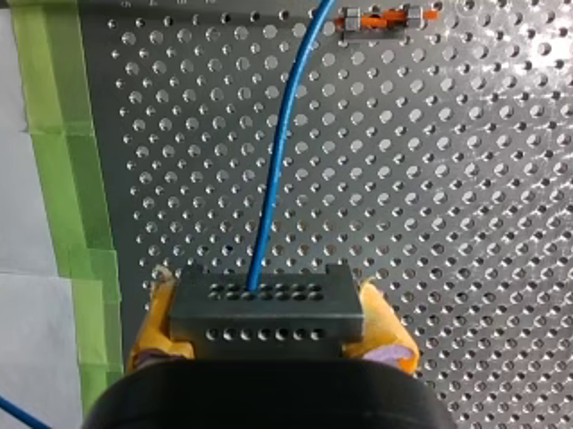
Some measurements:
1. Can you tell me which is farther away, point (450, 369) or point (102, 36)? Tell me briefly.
Probably point (450, 369).
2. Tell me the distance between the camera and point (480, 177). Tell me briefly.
Approximately 39.6 centimetres.
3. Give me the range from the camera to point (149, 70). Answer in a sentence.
The camera is 38.4 centimetres from point (149, 70).
